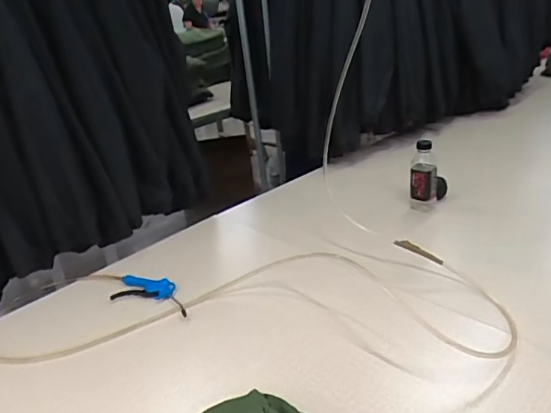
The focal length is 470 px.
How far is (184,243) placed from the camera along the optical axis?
4.321 feet

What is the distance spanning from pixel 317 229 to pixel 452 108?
1235 millimetres

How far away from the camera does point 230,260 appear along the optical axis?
1.31 m

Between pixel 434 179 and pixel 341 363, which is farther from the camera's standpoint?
pixel 434 179

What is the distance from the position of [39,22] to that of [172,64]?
348 mm

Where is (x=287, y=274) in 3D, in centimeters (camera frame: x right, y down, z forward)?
(2.7, 15.3, 105.4)

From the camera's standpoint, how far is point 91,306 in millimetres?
1039

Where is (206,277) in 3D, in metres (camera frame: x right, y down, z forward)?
(-0.194, 0.200, 1.325)

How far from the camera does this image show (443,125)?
2.17 meters

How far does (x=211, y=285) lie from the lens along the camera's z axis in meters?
1.31

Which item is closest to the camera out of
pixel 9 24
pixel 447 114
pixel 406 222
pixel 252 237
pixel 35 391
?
pixel 35 391

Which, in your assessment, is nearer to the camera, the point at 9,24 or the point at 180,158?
the point at 9,24

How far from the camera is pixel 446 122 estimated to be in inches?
84.77

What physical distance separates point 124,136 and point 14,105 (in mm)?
245

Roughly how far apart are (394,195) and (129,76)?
2.650 ft

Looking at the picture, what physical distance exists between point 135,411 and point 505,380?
59.4 cm

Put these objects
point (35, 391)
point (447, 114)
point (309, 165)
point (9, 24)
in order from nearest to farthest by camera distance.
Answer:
point (35, 391) < point (9, 24) < point (309, 165) < point (447, 114)

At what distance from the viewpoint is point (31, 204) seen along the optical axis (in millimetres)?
1099

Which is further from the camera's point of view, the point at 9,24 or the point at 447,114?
the point at 447,114

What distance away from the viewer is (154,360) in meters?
0.85

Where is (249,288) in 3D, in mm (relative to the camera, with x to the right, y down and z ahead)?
(-56, 179, 1032)

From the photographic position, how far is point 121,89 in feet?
3.78

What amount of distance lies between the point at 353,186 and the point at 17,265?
0.92 m
